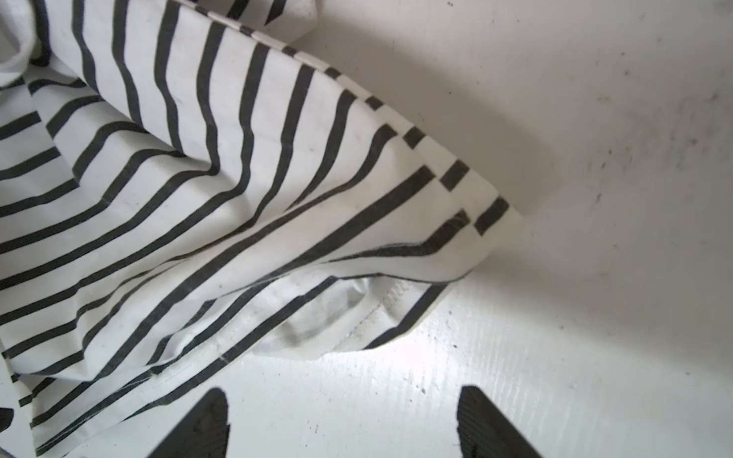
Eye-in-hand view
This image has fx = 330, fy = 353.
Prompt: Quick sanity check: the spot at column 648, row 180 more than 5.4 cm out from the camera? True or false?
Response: True.

